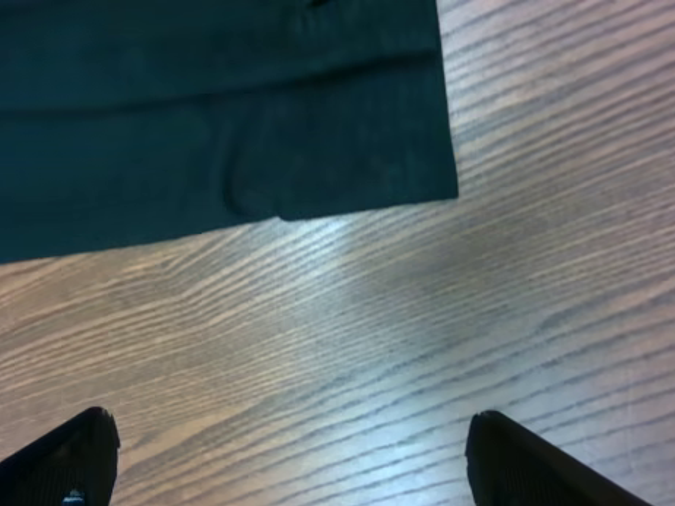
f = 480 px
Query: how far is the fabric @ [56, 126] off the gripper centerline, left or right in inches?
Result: Left 5.1 inches.
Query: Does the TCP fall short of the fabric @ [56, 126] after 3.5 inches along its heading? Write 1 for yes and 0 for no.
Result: 1
